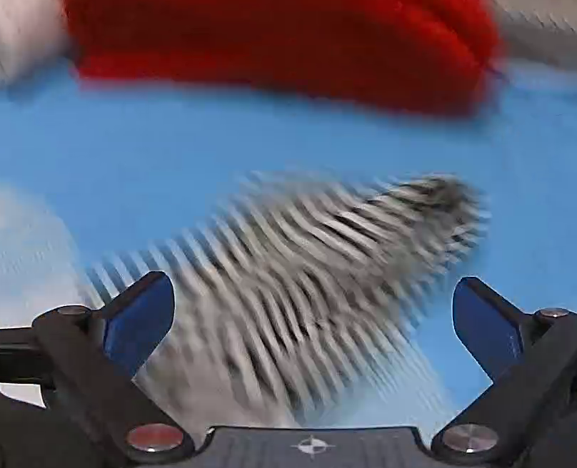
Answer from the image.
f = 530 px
> What is the distance between the camera and the garment seen at (319, 258)?
about 44.4 centimeters
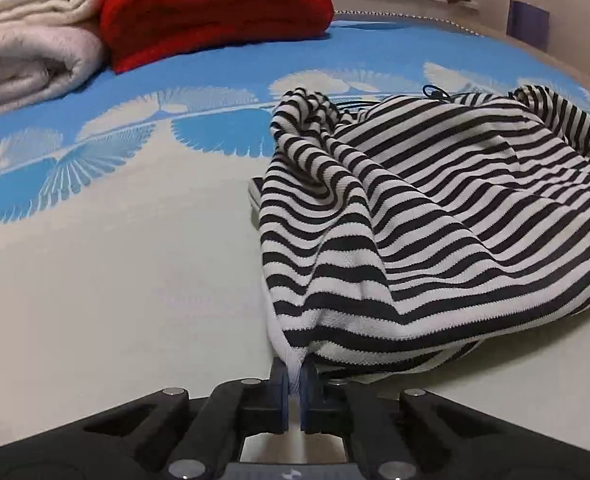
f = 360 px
> What is the distance between the camera and the bed seen at (88, 269)?
about 26.5 centimeters
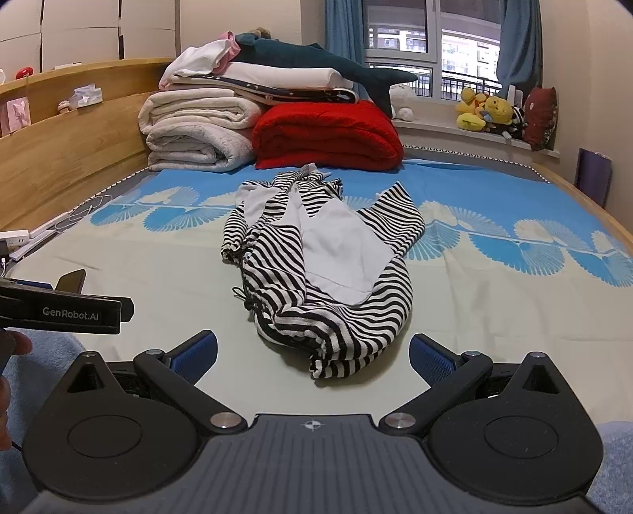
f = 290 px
> What is the distance between the camera and the plain pale grey panel seen at (340, 253)?
about 56.5 centimeters
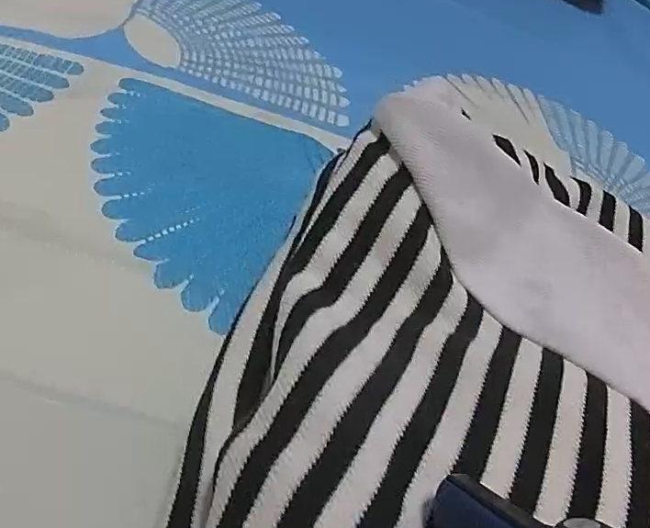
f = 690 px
> What is the distance between the camera and the spot at pixel (491, 94)?
about 49.7 centimeters
